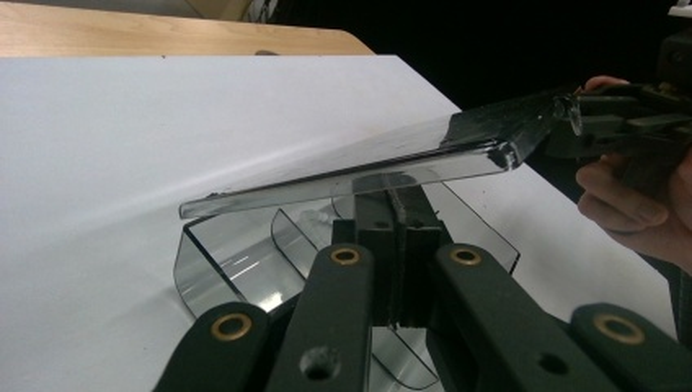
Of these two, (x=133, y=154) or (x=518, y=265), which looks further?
(x=518, y=265)

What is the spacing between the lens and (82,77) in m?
0.230

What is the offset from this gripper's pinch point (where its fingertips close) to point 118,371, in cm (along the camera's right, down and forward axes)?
(-9.8, 6.6, 2.5)

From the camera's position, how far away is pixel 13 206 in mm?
159

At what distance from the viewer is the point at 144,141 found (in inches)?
8.63

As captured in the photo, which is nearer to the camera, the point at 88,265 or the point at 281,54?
the point at 88,265

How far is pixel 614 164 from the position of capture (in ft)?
0.858

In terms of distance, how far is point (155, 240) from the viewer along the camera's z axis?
179mm

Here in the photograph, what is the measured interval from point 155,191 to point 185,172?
0.080ft

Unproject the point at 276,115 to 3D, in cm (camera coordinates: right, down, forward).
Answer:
(-6.0, -7.0, 30.7)

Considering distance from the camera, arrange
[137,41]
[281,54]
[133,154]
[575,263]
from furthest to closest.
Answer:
[281,54], [575,263], [137,41], [133,154]

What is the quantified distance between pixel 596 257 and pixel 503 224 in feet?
0.473

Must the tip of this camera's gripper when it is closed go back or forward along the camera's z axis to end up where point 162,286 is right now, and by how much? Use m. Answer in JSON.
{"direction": "forward", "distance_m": 0.054}

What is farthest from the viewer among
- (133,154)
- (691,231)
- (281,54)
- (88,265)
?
(281,54)

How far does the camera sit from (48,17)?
28.5cm

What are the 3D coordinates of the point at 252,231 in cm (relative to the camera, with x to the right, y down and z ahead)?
(-5.6, 2.1, 21.0)

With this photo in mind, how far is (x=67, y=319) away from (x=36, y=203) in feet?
0.203

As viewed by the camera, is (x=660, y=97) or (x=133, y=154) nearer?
(x=133, y=154)

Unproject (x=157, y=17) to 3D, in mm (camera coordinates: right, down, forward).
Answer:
(-194, -184, 362)

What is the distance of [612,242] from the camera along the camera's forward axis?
1.512 feet

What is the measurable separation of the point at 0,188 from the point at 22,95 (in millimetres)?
71

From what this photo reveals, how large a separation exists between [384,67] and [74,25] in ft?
1.176

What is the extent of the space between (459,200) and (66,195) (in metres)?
0.239

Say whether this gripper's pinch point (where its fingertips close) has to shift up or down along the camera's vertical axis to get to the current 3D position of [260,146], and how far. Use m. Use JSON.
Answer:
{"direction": "up", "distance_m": 0.040}

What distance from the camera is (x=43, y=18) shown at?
282 millimetres

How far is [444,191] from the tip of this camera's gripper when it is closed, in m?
0.168

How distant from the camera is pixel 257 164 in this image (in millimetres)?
254
